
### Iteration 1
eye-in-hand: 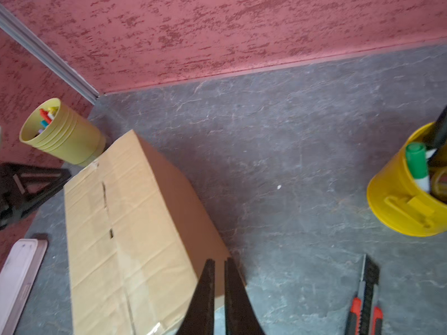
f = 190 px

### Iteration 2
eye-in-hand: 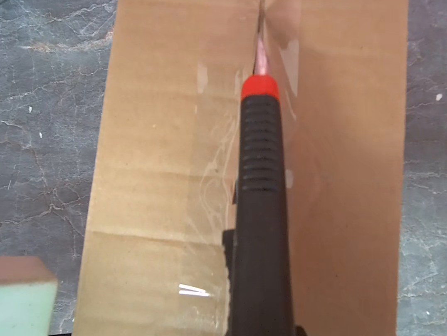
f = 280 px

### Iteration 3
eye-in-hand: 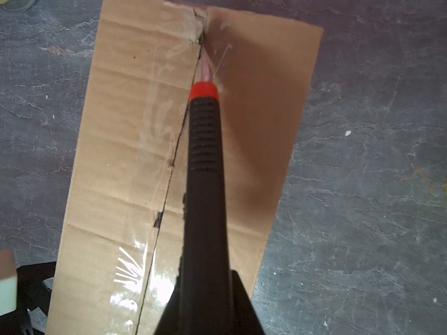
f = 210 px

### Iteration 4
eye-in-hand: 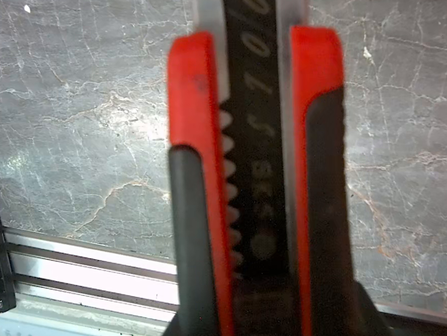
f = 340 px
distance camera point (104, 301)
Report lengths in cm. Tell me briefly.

The camera sees point (104, 301) at a depth of 34.2 centimetres.

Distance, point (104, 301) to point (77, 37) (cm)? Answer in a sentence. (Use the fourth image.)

The real-world distance between point (104, 301) and point (77, 37) is approximately 21.6 centimetres.

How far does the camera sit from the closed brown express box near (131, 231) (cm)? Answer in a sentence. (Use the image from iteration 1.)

Seen from the camera, the closed brown express box near (131, 231) lies at a depth of 20.3 centimetres.

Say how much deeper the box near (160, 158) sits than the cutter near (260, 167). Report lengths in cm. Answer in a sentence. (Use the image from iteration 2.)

The depth gap between the cutter near (260, 167) and the farther box near (160, 158) is 5.3 centimetres.

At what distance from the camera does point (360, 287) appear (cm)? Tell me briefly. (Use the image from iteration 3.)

From the lens, point (360, 287) is about 30.0 centimetres away.

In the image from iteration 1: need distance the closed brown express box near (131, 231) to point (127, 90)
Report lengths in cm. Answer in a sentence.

The distance of the closed brown express box near (131, 231) from point (127, 90) is about 57.8 centimetres.

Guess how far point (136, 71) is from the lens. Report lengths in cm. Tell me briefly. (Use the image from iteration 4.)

Point (136, 71) sits 24.6 centimetres from the camera.

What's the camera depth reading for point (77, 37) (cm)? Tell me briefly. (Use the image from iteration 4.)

The depth of point (77, 37) is 24.5 centimetres.

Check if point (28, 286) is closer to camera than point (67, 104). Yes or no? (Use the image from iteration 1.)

yes

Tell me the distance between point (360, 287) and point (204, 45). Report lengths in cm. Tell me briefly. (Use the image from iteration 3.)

The straight-line distance between point (360, 287) and point (204, 45) is 34.2 centimetres.

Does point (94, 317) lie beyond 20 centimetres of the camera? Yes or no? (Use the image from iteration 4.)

yes

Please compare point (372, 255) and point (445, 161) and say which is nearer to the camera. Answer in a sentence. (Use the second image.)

From the camera's viewpoint, the closer of point (372, 255) and point (445, 161) is point (372, 255).

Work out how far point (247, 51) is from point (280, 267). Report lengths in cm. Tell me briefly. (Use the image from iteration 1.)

The distance of point (247, 51) from point (280, 267) is about 44.5 centimetres.

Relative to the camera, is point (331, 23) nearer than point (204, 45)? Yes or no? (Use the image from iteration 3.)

no

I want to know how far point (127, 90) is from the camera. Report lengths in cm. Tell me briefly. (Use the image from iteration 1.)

The distance from the camera to point (127, 90) is 63.1 centimetres.

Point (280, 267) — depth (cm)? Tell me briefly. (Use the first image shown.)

The photo places point (280, 267) at a depth of 29.4 centimetres.

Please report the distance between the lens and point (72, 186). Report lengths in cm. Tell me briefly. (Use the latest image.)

The distance between the lens and point (72, 186) is 29.8 centimetres.

